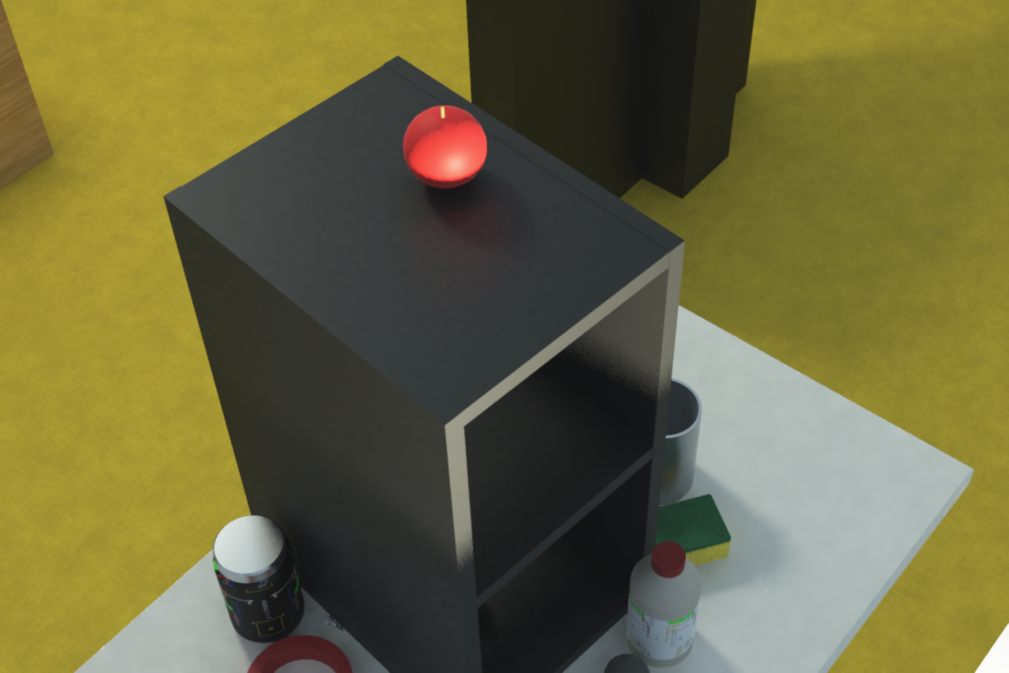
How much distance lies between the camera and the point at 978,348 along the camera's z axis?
2497mm

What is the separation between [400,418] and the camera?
98.8cm

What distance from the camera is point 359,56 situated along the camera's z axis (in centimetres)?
308.4

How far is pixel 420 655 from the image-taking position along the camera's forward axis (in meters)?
1.25

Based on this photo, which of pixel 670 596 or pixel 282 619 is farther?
pixel 282 619

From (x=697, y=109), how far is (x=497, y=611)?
1455mm

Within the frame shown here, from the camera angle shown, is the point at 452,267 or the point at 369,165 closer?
the point at 452,267

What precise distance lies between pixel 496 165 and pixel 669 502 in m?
0.51

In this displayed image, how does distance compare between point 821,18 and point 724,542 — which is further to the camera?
point 821,18

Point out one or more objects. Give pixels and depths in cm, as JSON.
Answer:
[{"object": "jar", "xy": [258, 578], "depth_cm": 129.7}]

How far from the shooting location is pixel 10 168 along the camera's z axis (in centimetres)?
282.3

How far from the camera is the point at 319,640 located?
4.443ft

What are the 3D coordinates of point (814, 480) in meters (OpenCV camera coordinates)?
(0.321, 0.149, 1.491)

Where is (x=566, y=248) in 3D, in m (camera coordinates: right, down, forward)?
(0.045, -0.064, 1.044)

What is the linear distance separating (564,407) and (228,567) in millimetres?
339

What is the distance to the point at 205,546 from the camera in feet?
7.43

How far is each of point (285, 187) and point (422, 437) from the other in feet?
0.80

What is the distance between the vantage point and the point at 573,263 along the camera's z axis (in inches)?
40.72
